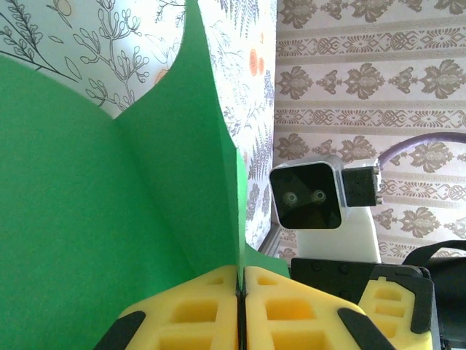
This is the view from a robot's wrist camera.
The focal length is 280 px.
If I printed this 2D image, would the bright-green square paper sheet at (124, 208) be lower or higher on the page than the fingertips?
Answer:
higher
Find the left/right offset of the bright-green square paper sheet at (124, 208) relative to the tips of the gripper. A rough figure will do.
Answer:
6 cm to the left
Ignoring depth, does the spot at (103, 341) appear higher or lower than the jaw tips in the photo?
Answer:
lower
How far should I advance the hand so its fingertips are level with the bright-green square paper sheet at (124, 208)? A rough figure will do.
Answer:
6 cm
